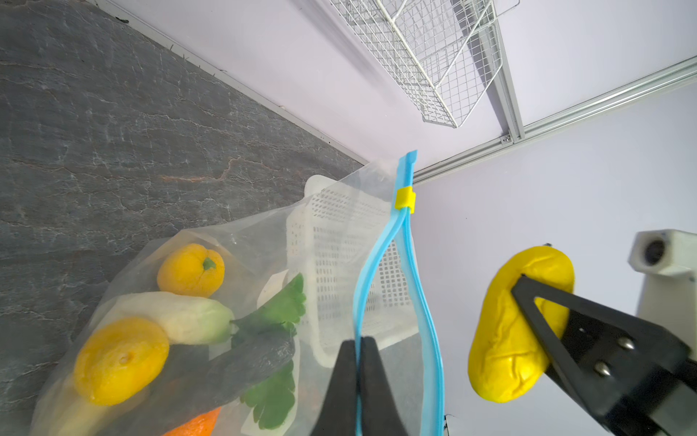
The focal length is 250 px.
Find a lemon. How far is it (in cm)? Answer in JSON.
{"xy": [121, 359], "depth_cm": 17.5}
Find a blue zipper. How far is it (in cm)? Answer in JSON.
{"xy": [373, 263], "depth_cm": 10.3}
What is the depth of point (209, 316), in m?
0.211
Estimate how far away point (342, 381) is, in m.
0.072
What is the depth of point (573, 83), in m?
0.571
